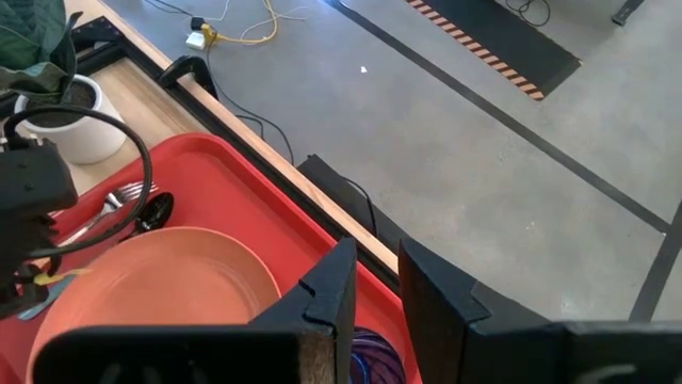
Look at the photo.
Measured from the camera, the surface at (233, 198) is 0.475 meters away.
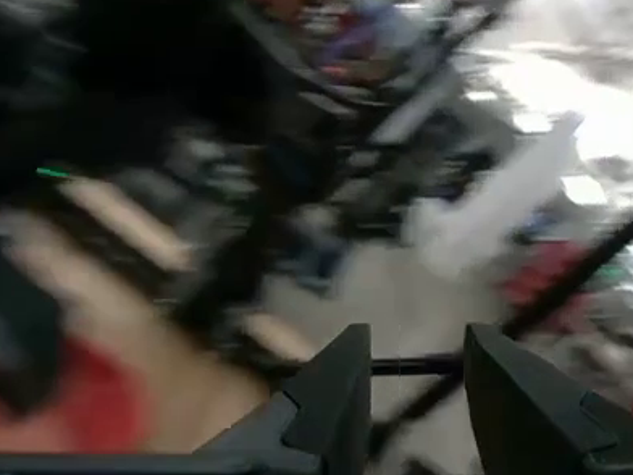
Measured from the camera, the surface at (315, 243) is 2.219 meters away.
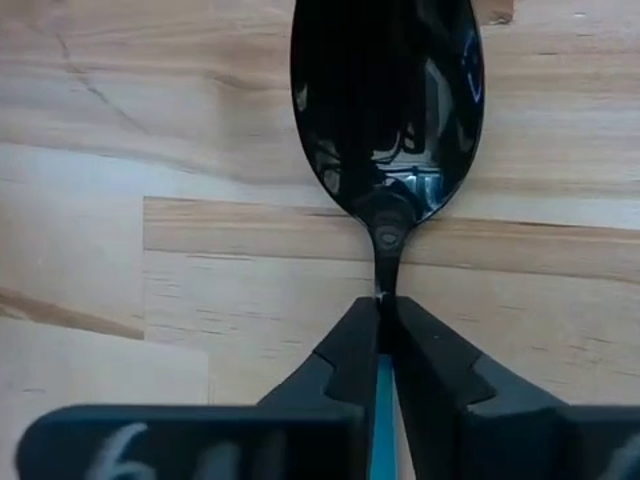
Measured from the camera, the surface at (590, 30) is 0.089 meters away.
